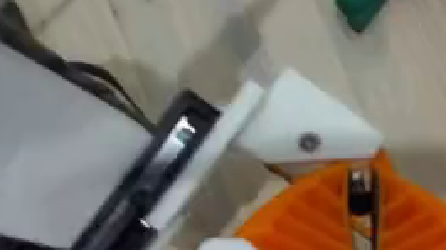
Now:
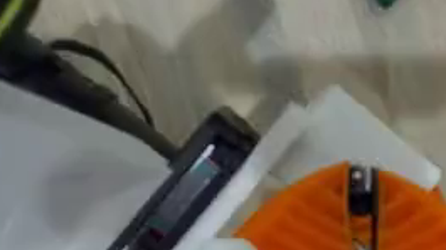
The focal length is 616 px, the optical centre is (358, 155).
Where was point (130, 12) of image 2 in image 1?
[137, 52]
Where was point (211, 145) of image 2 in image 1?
[183, 115]
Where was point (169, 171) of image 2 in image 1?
[149, 137]
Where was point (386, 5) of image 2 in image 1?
[359, 31]
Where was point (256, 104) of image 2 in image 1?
hidden
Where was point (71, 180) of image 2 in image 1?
[64, 128]
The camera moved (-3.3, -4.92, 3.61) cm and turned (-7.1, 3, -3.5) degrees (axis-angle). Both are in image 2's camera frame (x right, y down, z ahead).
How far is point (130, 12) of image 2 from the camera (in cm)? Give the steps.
Match in image 1: (137, 52)
Lens distortion: small
Corrected for the turn = (137, 52) rotated by (7.1, -3, 3.5) degrees = (102, -47)
Parallax in y = -47 - 12 = -59 px
Pixels from centre = -47 - 155 = -202 px
Depth = (focal length * move down - pixels from centre * move ahead) / parallax = (616 * (-4.92) - (-202) * 3.61) / (-59) = (-3030.72 - (-729.22)) / (-59) = -2301.5 / (-59) = 39.0 cm
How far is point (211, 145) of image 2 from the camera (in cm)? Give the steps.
Match in image 1: (183, 115)
Lens distortion: small
Corrected for the turn = (183, 115) rotated by (7.1, -3, 3.5) degrees = (149, 24)
Parallax in y = 24 - 145 = -121 px
Pixels from centre = 24 - 155 = -131 px
Depth = (focal length * move down - pixels from centre * move ahead) / parallax = (616 * (-4.92) - (-131) * 3.61) / (-121) = (-3030.72 - (-472.91)) / (-121) = -2557.81 / (-121) = 21.1 cm
